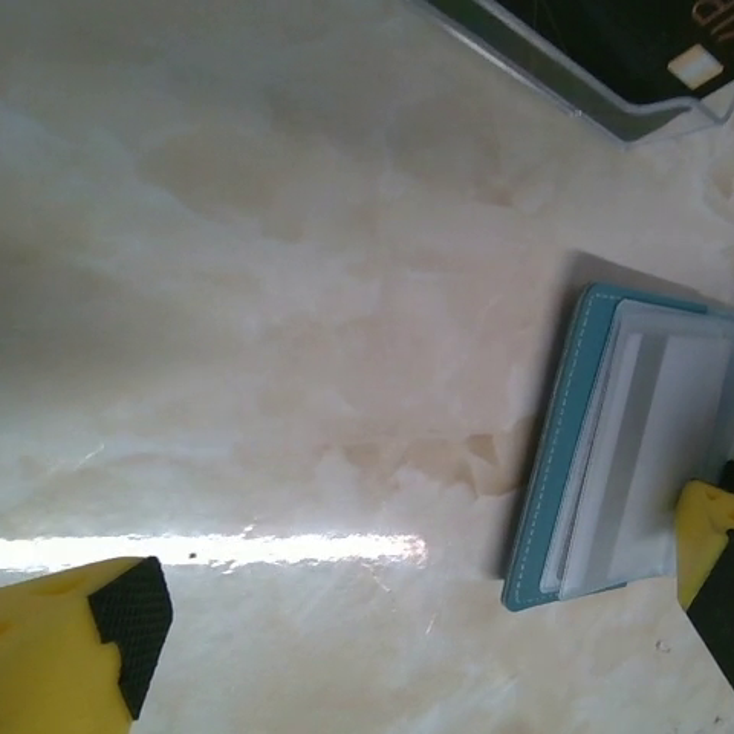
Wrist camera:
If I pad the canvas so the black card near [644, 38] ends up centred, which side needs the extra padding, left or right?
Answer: Right.
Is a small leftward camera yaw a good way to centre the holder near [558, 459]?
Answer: No.
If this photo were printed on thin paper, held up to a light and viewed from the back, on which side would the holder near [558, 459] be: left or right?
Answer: Left.
